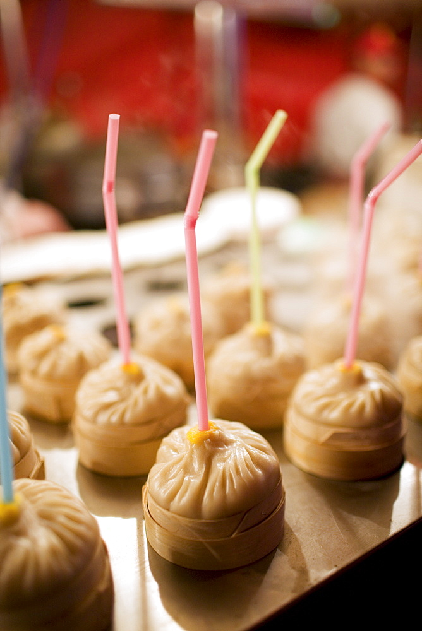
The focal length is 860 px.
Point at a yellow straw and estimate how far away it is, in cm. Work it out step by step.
Pixel: (254, 189)
Endpoints: (252, 322), (278, 110)
Size in the image = sqrt((278 - 252)^2 + (322 - 110)^2) = 214 px
Real size: about 14.4 cm
Depth = focal length * real size / size in the image = 860 * 14.4 / 214 = 57.9 cm
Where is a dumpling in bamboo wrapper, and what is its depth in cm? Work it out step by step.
Pixel: (215, 497)
Endpoints: (194, 568), (235, 423)
Size in the image = sqrt((235 - 194)^2 + (568 - 423)^2) = 151 px
Real size: about 8.8 cm
Depth = focal length * real size / size in the image = 860 * 8.8 / 151 = 50.1 cm
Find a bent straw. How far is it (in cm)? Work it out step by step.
Pixel: (194, 271)
Endpoints: (199, 427), (206, 129)
Size in the image = sqrt((206 - 199)^2 + (427 - 129)^2) = 298 px
Real size: about 16.0 cm
Depth = focal length * real size / size in the image = 860 * 16.0 / 298 = 46.2 cm
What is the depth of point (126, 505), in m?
0.560
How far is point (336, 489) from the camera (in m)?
0.571
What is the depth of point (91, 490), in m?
0.577
